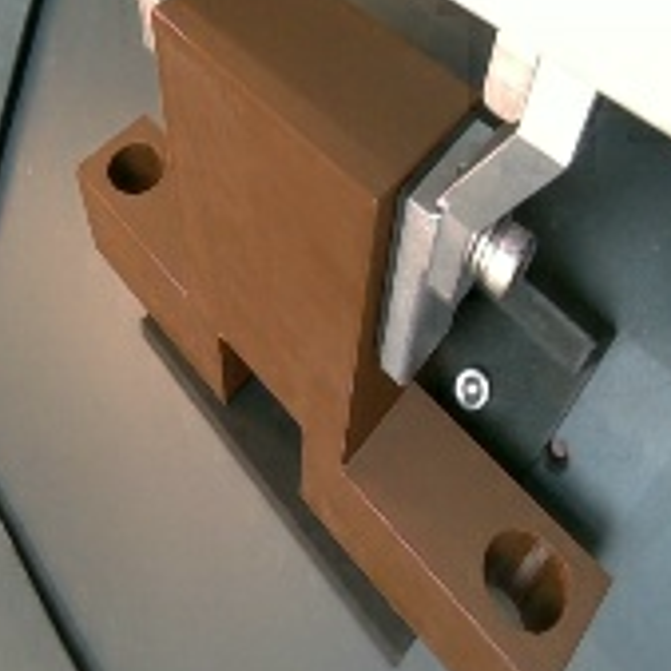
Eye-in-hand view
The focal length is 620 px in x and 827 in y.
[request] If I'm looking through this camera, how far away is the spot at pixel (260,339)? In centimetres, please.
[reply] approximately 15.7 cm
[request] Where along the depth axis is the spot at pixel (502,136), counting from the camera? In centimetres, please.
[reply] approximately 10.0 cm
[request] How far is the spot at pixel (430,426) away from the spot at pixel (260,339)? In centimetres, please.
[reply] approximately 4.9 cm
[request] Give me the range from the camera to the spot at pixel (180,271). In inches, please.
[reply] approximately 7.3 in
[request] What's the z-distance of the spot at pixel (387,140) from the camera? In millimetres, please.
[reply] approximately 111 mm
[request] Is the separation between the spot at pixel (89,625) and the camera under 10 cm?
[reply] no
